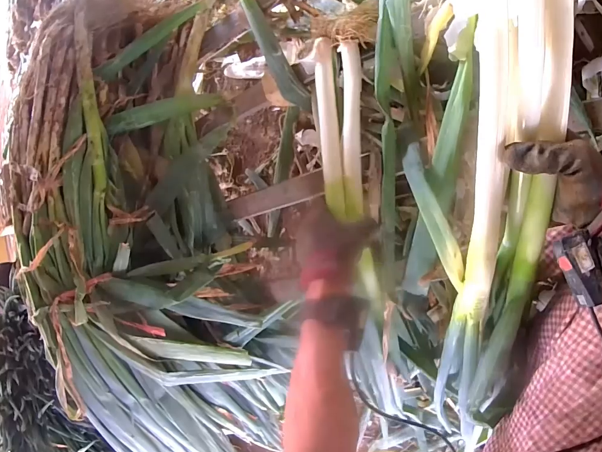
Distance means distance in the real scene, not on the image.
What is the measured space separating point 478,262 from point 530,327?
21.1 centimetres

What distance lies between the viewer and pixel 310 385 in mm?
343

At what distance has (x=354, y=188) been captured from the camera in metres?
0.48

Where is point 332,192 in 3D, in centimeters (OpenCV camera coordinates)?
(4.1, -4.4, 48.3)

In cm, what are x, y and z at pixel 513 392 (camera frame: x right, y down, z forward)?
(29.4, 24.5, 43.3)

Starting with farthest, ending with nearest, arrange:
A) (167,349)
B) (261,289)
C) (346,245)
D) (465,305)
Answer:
1. (261,289)
2. (167,349)
3. (346,245)
4. (465,305)

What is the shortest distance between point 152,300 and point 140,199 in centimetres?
16.6

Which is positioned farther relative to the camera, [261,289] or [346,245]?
[261,289]

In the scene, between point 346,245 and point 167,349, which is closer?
point 346,245

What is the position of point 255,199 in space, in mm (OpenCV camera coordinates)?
(-77, -44, 624)

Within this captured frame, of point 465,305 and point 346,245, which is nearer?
point 465,305

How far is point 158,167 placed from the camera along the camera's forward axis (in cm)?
57.1

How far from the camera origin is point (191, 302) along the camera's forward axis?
488 mm

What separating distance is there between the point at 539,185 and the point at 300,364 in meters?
0.29

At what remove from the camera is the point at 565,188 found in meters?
0.25

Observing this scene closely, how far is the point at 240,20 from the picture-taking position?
0.60m

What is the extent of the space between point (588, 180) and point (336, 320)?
10.85 inches

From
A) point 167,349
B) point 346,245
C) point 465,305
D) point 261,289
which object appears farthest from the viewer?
point 261,289

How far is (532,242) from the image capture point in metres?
0.31

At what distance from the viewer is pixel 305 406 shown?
32.9 centimetres

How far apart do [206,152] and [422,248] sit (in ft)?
1.21

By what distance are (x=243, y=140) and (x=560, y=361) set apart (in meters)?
0.88

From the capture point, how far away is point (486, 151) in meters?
0.27
